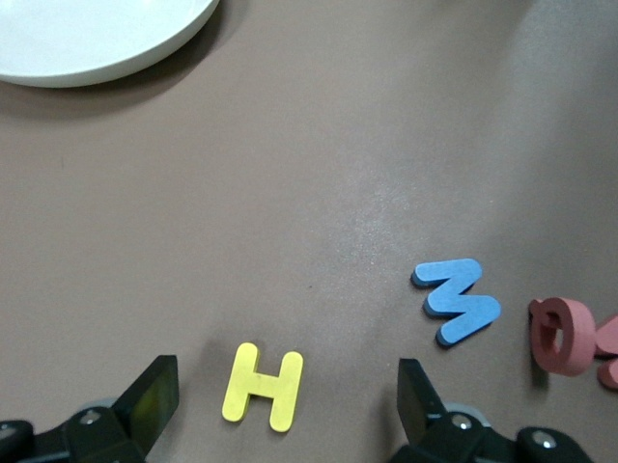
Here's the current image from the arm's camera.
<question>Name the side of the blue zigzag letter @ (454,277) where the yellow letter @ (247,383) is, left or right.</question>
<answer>left</answer>
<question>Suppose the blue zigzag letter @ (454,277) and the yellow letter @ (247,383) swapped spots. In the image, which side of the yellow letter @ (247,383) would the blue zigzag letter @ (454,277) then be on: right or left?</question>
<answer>left</answer>
